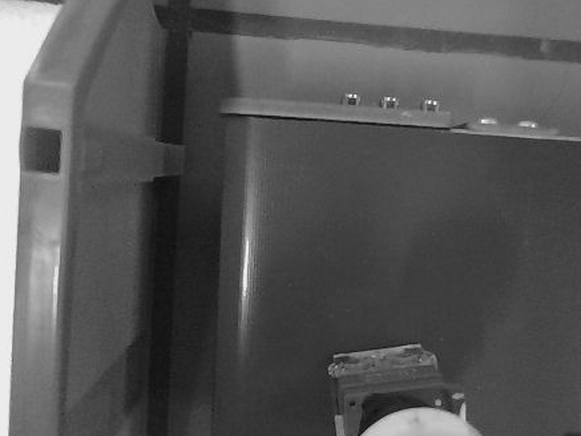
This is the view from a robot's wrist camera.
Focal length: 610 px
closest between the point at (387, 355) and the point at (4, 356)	the point at (387, 355)
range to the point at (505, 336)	222 mm
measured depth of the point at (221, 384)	231 mm
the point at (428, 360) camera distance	218 mm
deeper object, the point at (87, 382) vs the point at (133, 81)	the point at (133, 81)
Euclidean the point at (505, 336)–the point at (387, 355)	44 mm
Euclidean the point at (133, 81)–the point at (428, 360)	152 mm
